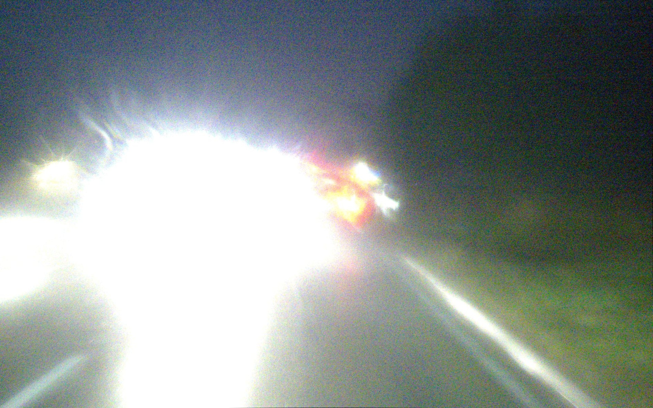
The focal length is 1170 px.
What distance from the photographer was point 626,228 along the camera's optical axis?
23.7 meters

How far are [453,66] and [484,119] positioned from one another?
7.67 ft

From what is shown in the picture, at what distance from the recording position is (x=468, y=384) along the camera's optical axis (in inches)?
337

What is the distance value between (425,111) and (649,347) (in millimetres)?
29643

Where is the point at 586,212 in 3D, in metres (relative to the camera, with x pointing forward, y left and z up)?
(26.58, -5.97, -0.28)

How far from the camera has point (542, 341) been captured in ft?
33.3

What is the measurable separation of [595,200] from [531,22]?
5.25 meters

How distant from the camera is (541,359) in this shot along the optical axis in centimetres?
957

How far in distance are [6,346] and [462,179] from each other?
99.5ft

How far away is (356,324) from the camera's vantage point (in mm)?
11836

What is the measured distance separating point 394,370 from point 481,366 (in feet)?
2.50

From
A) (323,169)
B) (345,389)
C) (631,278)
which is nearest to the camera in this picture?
(345,389)

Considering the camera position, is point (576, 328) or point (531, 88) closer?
point (576, 328)

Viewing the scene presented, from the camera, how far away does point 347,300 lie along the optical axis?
1476 centimetres

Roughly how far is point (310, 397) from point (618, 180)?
61.7ft

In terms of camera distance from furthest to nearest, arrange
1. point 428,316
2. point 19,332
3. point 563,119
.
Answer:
point 563,119, point 428,316, point 19,332

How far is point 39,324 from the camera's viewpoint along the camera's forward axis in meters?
12.3

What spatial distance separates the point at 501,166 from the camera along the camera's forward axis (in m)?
33.2

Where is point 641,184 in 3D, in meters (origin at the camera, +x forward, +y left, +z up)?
(25.50, -6.94, 0.33)

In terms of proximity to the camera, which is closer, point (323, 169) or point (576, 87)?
point (323, 169)

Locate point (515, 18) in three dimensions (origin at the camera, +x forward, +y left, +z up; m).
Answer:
(29.46, -4.83, 4.54)

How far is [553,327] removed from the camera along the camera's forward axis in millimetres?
10437

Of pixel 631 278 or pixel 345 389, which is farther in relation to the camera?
pixel 631 278
